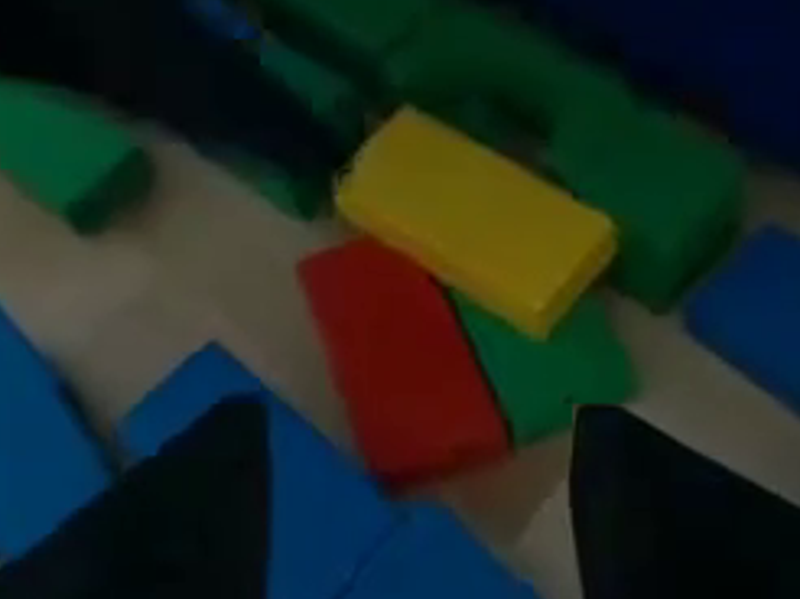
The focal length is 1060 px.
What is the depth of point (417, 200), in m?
0.25
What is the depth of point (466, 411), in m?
0.23
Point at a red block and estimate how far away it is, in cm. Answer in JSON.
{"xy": [424, 411], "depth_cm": 23.2}
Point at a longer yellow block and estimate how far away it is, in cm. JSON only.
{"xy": [518, 245], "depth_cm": 23.4}
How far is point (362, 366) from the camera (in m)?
0.24
